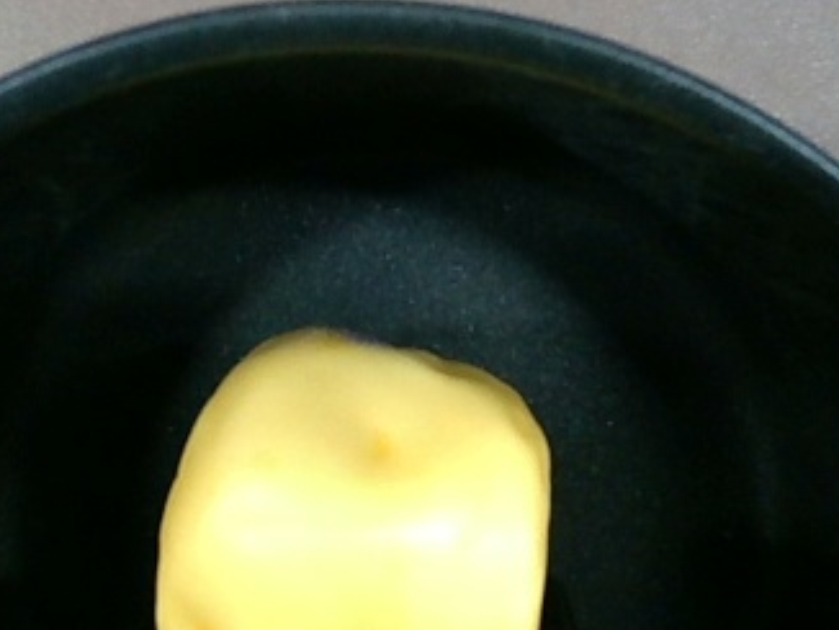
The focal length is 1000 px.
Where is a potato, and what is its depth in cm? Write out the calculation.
Pixel: (348, 600)
Edge pixels: (155, 604), (541, 604)
Size in pixels = 541 - 155 = 386 px
True size ≈ 5.0 cm
Depth = focal length * true size / size in pixels = 1000 * 5.0 / 386 = 13.0 cm
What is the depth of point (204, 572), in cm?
12.5
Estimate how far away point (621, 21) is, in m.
0.187
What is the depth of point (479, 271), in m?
0.186
